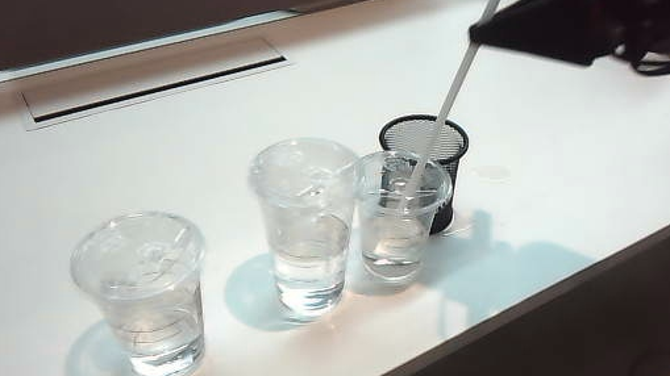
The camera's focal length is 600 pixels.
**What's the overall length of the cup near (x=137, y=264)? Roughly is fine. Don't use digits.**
Fourteen centimetres

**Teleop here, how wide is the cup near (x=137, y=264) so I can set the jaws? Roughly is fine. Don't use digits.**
Eight centimetres

